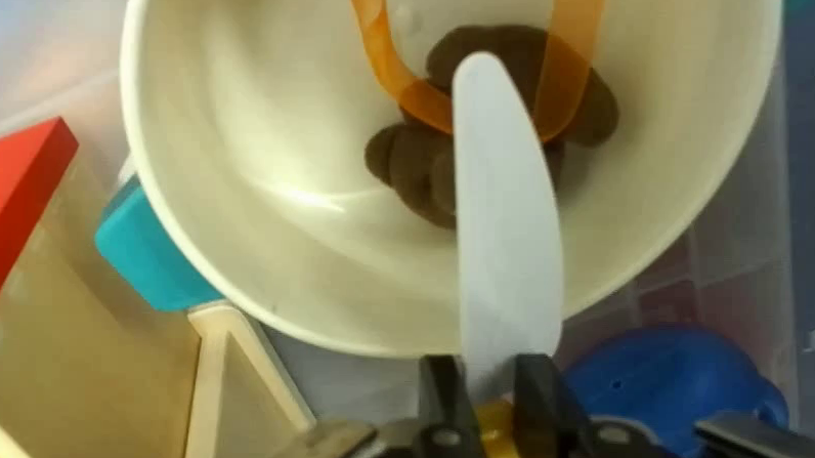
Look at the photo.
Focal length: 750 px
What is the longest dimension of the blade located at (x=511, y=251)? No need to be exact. 0.06 meters.
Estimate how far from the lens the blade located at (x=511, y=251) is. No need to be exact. 0.16 meters.
